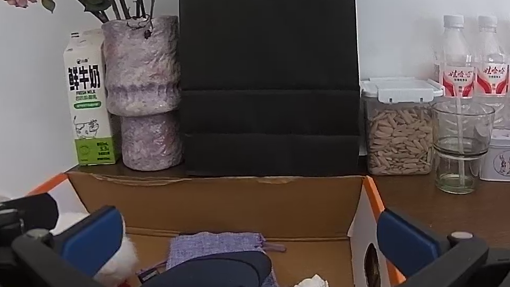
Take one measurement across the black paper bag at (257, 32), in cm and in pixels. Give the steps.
Actual size ≈ 24.7 cm
Endpoints: (179, 35), (356, 30)
Apparent size = √((356 − 179)² + (35 − 30)²) = 177 px
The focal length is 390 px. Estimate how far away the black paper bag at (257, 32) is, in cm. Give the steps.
Distance from the camera = focal length × actual size / apparent size = 390 × 24.7 / 177 = 54.4 cm
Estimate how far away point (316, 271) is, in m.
0.331
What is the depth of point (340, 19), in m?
0.487
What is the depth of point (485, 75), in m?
0.519
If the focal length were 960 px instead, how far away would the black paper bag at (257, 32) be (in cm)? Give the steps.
Distance from the camera = focal length × actual size / apparent size = 960 × 24.7 / 177 = 134.0 cm
